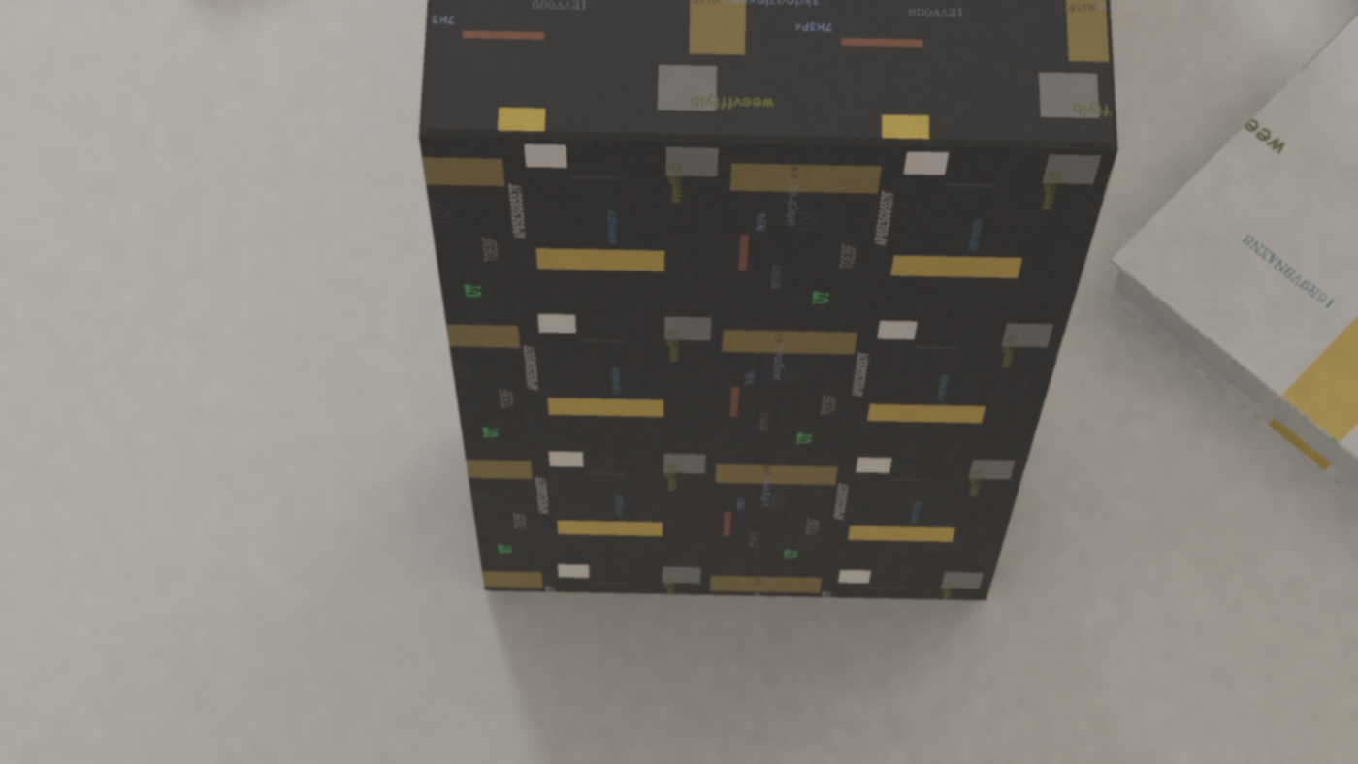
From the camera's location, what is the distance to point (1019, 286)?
43.1 cm

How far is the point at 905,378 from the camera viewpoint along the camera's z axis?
461 millimetres

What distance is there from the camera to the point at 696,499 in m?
0.507

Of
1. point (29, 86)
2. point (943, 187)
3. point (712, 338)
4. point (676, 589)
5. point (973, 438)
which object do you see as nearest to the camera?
point (943, 187)

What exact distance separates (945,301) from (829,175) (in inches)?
1.66

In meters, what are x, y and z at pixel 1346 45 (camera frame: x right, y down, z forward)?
(0.134, -0.068, 0.586)

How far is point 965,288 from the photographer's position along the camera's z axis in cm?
43.2

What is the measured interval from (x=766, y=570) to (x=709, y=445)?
58 mm

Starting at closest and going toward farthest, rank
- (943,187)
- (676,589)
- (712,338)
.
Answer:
1. (943,187)
2. (712,338)
3. (676,589)

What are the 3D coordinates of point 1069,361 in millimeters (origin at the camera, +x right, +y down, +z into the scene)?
(76, -4, 572)

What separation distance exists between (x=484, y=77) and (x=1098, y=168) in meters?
0.085

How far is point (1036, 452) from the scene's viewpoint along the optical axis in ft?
1.848

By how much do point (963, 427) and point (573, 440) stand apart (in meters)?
0.064

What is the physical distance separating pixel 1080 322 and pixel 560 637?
0.396ft

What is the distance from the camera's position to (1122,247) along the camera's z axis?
0.566m

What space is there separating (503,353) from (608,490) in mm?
56

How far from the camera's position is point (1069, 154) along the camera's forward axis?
396 mm

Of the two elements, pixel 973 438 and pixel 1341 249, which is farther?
pixel 1341 249

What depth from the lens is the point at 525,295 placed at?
437 millimetres

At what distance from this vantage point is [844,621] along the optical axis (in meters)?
0.548

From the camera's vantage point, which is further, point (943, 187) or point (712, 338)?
point (712, 338)

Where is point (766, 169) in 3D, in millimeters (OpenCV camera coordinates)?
(12, -29, 401)
